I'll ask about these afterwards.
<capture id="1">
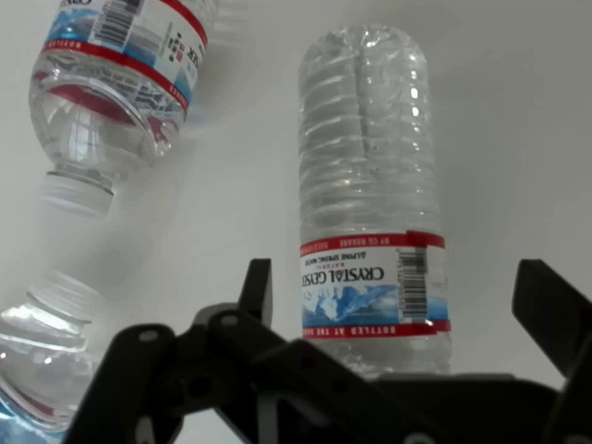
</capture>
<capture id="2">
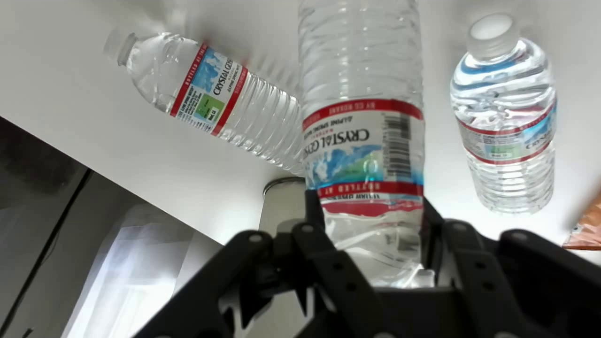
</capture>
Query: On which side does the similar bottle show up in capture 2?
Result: left
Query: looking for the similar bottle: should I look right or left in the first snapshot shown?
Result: left
